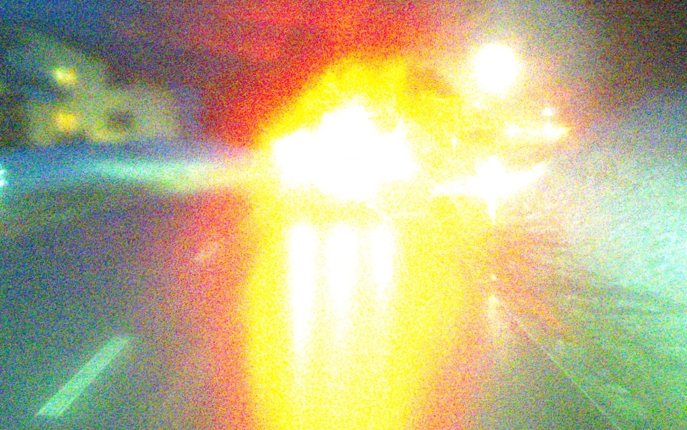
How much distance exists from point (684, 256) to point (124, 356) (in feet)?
25.8

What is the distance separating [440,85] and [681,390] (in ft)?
67.8

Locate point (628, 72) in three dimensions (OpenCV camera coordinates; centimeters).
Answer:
(460, -227, 3096)

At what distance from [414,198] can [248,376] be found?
20415 mm

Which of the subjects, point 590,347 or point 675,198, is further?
point 675,198

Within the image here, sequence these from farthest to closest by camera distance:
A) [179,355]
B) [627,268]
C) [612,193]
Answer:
[612,193] → [627,268] → [179,355]

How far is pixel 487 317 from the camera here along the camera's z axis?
31.7 meters

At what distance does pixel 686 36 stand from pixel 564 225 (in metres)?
6.35

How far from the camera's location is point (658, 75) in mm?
38056

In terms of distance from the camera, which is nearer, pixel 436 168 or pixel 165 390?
pixel 165 390

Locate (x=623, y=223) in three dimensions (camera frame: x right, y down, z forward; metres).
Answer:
(3.58, 0.11, 24.61)

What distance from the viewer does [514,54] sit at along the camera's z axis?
31.1 metres

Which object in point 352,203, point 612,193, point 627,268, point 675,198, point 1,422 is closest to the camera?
point 1,422

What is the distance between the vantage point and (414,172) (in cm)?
3250

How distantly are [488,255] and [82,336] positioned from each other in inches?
695

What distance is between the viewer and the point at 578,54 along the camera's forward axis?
102ft

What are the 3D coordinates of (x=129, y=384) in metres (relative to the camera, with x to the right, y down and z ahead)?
(-1.28, 1.01, 11.53)

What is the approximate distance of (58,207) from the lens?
3257 cm

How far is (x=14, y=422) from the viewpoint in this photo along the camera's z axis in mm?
10044

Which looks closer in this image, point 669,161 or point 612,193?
point 669,161

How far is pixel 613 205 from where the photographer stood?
27.4 m

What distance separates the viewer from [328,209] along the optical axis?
107ft

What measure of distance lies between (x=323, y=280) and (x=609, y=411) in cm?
2152
